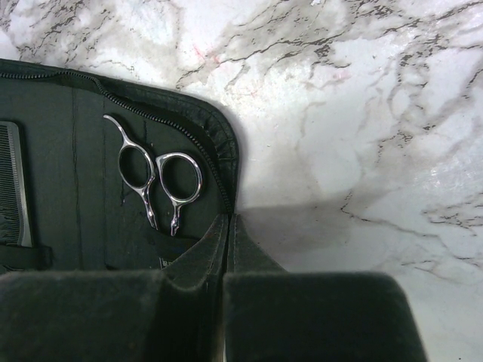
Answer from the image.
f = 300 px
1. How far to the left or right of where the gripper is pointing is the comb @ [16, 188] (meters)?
0.143 m to the left
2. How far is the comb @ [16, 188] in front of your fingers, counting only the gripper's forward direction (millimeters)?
41 mm
